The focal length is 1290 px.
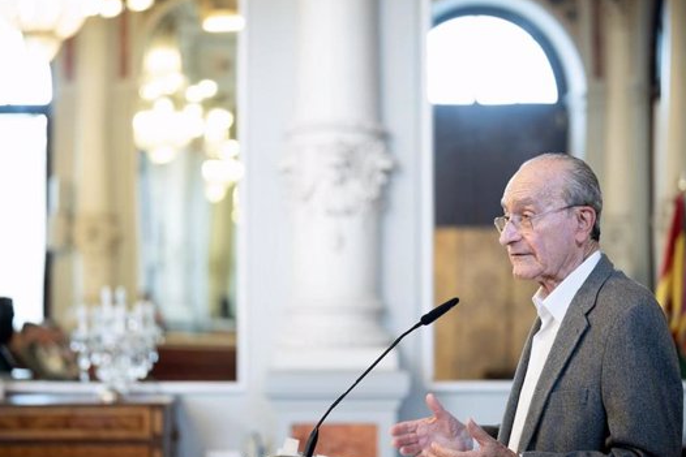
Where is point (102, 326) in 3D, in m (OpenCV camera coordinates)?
(-0.96, 0.39, 5.12)

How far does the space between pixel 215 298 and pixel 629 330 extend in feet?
9.98

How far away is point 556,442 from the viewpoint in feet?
7.71

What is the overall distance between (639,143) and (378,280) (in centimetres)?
127

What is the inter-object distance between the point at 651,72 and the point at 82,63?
2.38m

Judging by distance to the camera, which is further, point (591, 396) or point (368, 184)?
point (368, 184)

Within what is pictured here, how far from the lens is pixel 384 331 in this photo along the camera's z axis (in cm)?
499

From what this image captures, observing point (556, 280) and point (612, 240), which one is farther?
point (612, 240)

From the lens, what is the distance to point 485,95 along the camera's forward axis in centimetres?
534

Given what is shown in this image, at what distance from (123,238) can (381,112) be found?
117 cm

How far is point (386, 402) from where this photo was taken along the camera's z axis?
15.8 feet

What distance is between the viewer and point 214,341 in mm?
5141

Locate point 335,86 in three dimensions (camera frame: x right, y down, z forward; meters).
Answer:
(-0.03, -0.55, 4.95)

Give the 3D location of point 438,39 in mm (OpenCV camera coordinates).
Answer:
(391, -771, 5246)

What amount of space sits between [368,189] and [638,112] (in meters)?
1.26

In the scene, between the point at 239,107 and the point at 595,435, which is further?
the point at 239,107

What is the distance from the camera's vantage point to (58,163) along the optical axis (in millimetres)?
5288

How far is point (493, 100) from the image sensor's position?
17.6 ft

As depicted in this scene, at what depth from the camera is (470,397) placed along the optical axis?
16.8 ft

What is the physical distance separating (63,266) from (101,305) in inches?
9.1

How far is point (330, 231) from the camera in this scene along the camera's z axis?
494 centimetres
